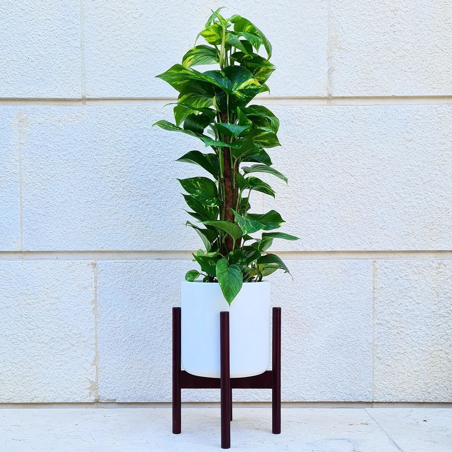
> Can the hand, opened 40 centimetres, get around the wooden plant stand seen at 225,378? Write 1 for yes and 0 for no.
1
> Is the dark wood leg seen at 225,378 more than 1 centimetre wide, edge to edge? Write 1 for yes and 0 for no.
1
> What would a ruler say the white stone block seen at 305,332 is, lengthwise?
90 centimetres.
> ok so the potted plant seen at 227,195 or the dark wood leg seen at 225,378, which is the big one
The potted plant.
> Tell me the distance between the camera and the dark wood leg seen at 225,378.
190 centimetres.
